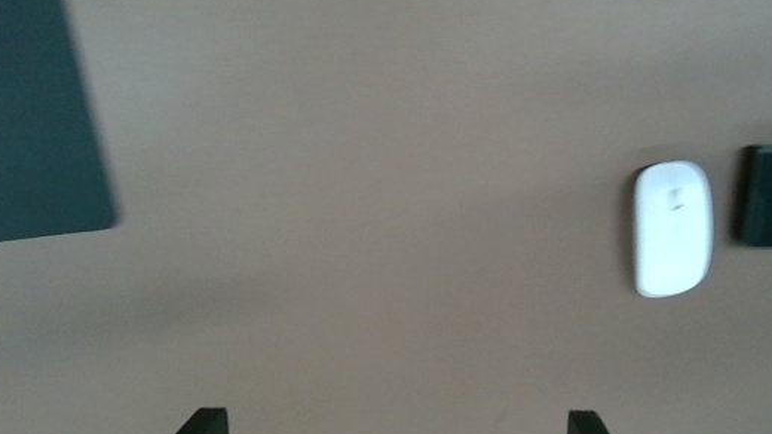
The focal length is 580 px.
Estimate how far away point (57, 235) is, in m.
0.43
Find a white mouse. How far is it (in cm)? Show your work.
Pixel: (671, 193)
Opposite edges: (674, 162), (674, 295)
Apparent size = 295 - 162 = 133 px
True size ≈ 11.0 cm
Distance = focal length * true size / apparent size = 580 * 11.0 / 133 = 48.0 cm
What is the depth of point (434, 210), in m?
0.46
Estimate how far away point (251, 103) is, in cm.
42.2
